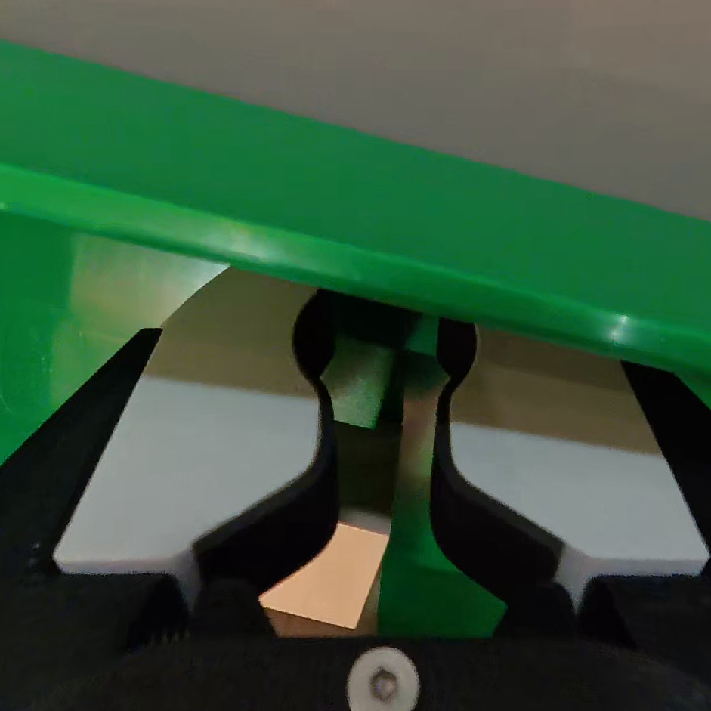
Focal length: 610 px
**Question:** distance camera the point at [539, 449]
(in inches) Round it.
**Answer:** It's about 3 in away.

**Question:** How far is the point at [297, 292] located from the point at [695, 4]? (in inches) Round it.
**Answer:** That's roughly 4 in.

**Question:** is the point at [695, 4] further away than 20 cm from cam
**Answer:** no

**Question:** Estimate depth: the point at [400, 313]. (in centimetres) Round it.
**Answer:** Close to 15 cm.

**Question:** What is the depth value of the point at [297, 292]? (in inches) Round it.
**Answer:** The camera is 4 in from the point at [297, 292].

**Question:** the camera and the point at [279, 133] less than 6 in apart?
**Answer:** yes

